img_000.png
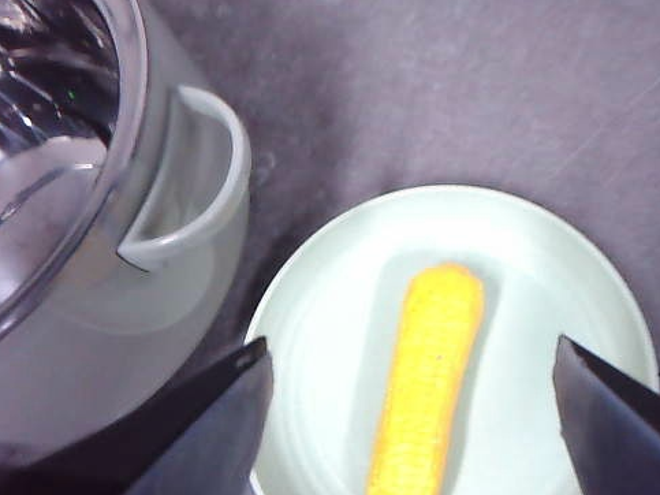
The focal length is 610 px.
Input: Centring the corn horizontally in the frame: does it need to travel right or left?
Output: Left
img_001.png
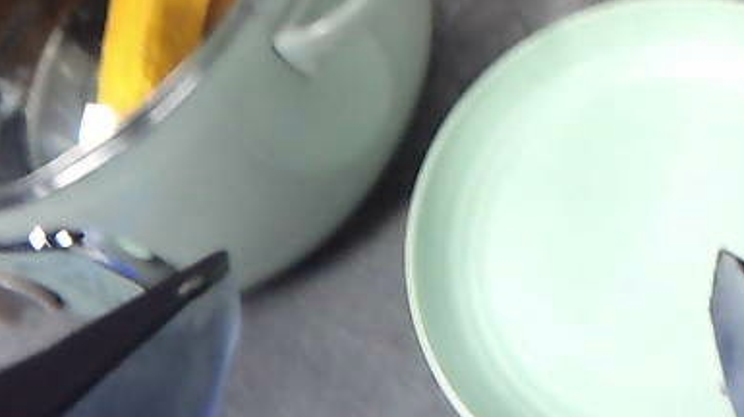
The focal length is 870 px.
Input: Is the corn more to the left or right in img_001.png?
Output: Left
